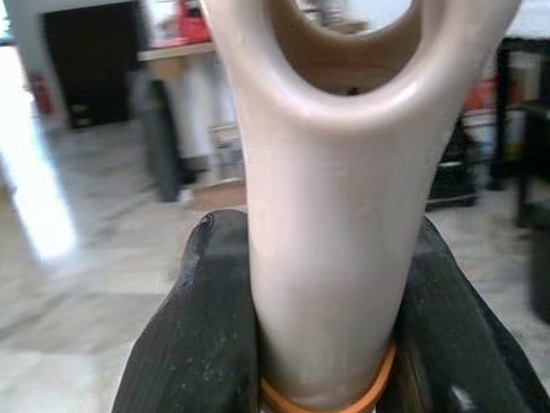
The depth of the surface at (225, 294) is 6.7 cm.
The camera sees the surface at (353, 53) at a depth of 6.6 cm.
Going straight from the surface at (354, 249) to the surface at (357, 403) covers 2.8 cm.
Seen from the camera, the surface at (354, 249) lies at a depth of 5.7 cm.
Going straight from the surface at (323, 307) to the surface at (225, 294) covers 1.4 cm.
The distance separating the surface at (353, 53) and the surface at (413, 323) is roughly 3.8 cm.
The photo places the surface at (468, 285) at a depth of 7.3 cm.
